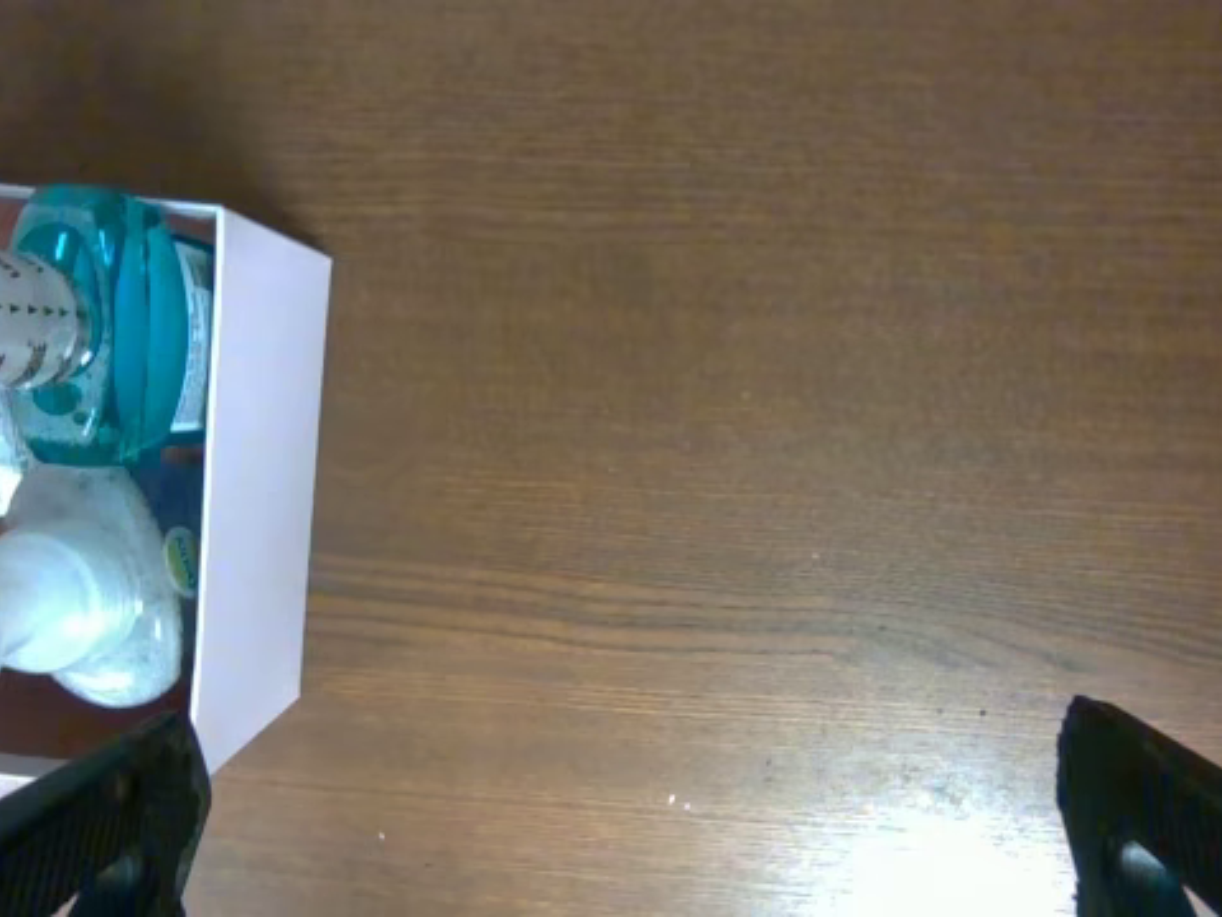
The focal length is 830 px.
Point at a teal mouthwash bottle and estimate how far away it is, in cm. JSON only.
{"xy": [67, 317], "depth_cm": 20.5}
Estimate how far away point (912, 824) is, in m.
0.353
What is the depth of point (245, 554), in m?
0.280
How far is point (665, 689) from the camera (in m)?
0.353
